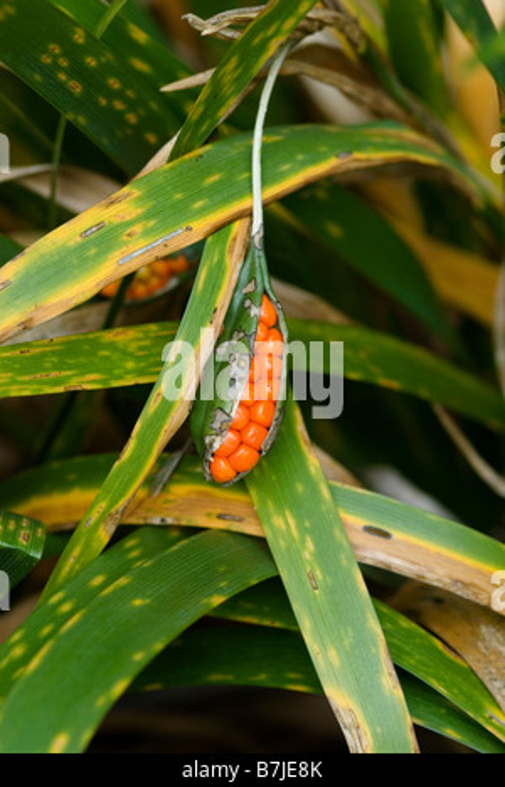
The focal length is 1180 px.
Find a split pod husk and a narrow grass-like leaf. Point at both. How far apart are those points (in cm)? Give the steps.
Split pod husk: at (243, 379), depth ≈ 28.5 cm
Narrow grass-like leaf: at (162, 399), depth ≈ 28.6 cm
Gap in the image plane ≈ 2.0 cm
Depth gap = 28.6 − 28.5 = 0.1 cm
Distance = √(gap in the image plane² + depth gap²) = √(2.0² + 0.1²) = 2.0 cm
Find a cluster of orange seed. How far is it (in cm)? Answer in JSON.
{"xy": [253, 402], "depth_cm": 28.7}
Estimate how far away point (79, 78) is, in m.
0.313
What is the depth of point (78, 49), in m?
0.308
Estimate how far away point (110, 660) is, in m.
0.264
